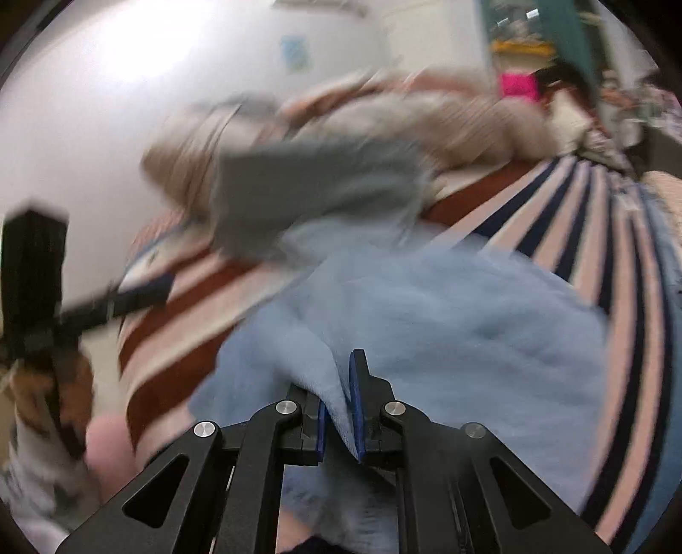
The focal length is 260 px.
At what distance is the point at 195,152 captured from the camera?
1.405 ft

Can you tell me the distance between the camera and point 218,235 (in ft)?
1.293

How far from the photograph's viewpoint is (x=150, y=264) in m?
0.509

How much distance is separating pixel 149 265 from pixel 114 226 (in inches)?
61.20

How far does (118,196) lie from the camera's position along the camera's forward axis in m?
1.347

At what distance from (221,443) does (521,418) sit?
15.6 centimetres

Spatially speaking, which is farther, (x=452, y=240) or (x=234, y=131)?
(x=234, y=131)

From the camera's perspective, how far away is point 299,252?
12.64 inches

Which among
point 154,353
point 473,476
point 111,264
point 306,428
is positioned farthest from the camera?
point 111,264

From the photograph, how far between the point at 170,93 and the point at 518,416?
7.708ft

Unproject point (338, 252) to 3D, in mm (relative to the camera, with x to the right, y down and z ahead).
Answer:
(5, -44, 303)

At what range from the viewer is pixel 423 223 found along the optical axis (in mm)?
388

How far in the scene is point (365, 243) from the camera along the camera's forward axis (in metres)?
0.315

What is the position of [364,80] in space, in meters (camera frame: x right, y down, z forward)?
(0.082, -0.566, 0.538)

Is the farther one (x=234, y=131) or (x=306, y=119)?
(x=306, y=119)

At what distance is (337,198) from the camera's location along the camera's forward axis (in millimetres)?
348

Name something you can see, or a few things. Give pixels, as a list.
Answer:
- pants (448, 320)

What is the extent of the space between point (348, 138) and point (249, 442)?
35.5 centimetres
